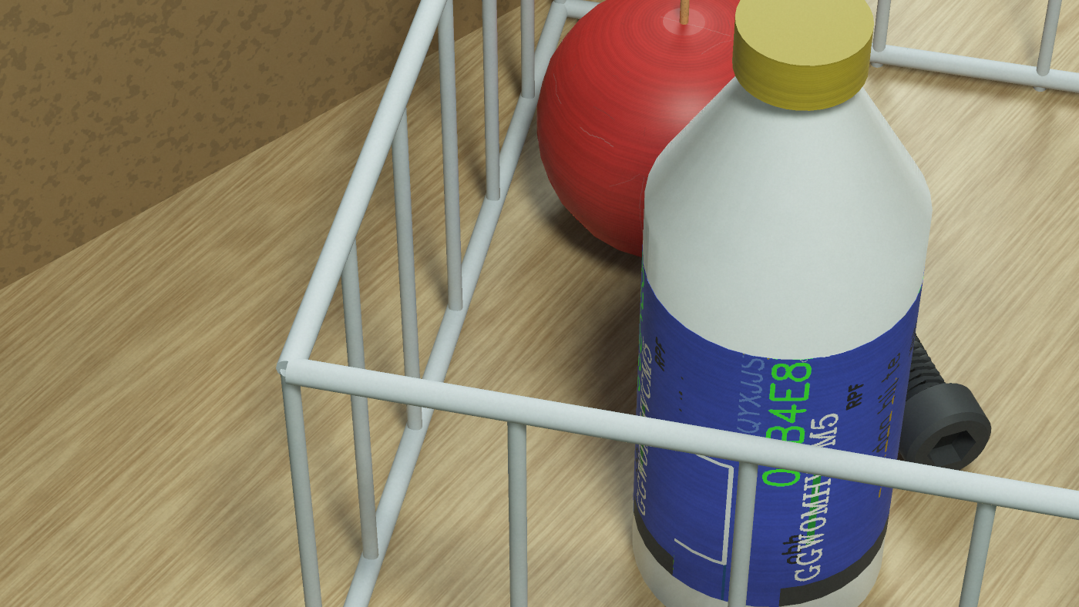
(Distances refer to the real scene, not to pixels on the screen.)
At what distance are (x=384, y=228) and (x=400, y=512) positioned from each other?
4.23 inches

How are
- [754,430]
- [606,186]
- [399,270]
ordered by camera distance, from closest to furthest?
[754,430]
[399,270]
[606,186]

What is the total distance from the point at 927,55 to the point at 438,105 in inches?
5.98

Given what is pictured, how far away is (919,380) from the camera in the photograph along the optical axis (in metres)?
0.736

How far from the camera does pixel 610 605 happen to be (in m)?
0.708

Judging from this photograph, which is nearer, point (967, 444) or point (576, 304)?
point (967, 444)

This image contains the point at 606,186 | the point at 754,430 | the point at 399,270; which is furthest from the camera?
the point at 606,186

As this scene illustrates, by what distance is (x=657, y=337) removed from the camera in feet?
2.108

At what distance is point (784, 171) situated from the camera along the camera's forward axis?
1.965 feet

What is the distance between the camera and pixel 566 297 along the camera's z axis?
0.783 m

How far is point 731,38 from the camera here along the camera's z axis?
2.457 feet

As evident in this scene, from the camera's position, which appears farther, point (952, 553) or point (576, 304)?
point (576, 304)

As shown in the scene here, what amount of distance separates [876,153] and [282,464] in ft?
0.694

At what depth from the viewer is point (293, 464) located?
0.613 m

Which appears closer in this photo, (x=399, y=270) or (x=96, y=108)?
(x=399, y=270)

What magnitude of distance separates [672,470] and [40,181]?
0.707 feet

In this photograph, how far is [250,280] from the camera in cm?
78.8

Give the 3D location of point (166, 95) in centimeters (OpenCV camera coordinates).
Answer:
(-10.7, -6.0, 78.5)

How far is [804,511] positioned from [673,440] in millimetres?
95

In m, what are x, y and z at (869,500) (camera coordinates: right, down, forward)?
(0.082, 0.049, 0.674)

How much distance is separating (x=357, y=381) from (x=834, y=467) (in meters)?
0.104

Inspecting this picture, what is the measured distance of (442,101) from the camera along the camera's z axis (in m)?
0.713

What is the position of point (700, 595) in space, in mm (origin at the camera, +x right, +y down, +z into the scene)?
(41, 74, 693)
